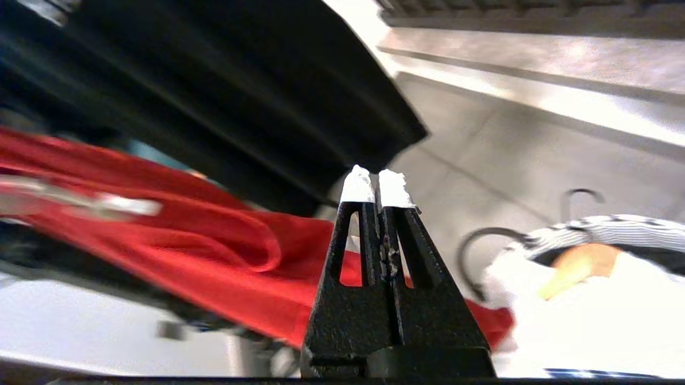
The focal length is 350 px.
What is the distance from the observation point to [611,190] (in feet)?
2.577

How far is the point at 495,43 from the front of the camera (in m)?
0.931

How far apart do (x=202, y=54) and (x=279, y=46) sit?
106 millimetres

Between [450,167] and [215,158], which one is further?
[450,167]

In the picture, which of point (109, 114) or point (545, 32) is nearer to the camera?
point (109, 114)

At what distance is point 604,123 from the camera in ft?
2.537

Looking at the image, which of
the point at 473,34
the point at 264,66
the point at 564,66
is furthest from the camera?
the point at 473,34

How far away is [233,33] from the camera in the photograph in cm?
46.6

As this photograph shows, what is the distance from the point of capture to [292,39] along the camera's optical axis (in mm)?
484

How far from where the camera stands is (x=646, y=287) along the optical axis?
0.432 m

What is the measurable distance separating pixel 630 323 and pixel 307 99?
0.530m

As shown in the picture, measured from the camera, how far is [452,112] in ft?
4.364

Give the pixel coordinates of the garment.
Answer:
(214, 252)

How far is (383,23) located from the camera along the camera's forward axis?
1.475m

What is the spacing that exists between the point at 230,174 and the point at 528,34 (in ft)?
2.568

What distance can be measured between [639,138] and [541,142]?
0.813 ft

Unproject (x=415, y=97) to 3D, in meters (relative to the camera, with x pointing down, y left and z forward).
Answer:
(-0.443, -0.323, 1.574)

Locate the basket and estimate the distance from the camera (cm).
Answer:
(604,226), 49.8 cm

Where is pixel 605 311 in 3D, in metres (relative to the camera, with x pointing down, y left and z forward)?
(0.161, -0.356, 0.463)
